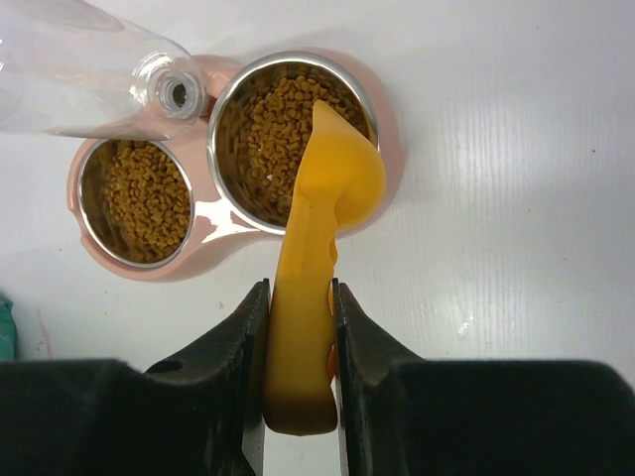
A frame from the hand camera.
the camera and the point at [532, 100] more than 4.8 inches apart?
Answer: Yes.
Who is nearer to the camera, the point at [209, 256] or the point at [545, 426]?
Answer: The point at [545, 426].
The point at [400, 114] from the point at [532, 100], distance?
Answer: 3.9 inches.
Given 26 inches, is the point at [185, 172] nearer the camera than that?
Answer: Yes.
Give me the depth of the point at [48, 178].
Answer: 16.2 inches.
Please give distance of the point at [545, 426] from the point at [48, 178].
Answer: 19.5 inches.
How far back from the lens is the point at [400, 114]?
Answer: 12.4 inches.
